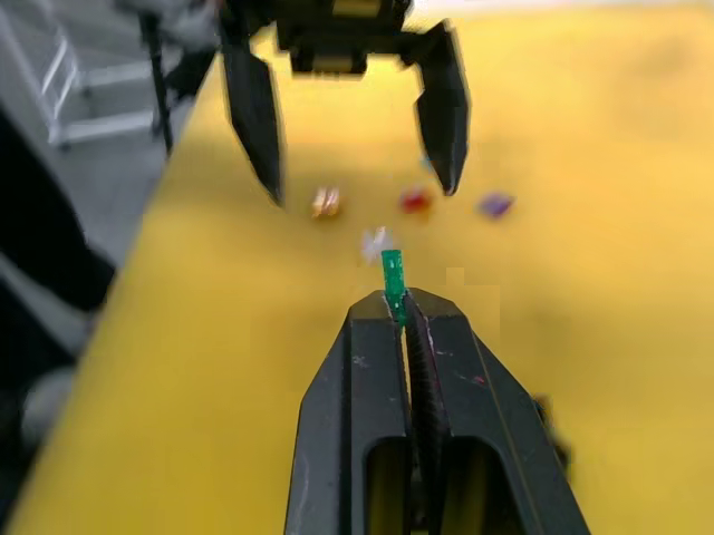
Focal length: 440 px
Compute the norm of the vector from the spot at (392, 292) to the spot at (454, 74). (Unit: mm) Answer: 137
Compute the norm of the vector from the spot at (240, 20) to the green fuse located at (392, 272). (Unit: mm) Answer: 133
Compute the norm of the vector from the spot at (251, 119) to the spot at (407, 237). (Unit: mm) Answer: 137
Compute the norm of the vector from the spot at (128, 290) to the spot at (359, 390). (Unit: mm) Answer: 230
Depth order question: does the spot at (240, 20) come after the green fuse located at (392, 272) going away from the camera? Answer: yep
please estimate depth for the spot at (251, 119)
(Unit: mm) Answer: 162
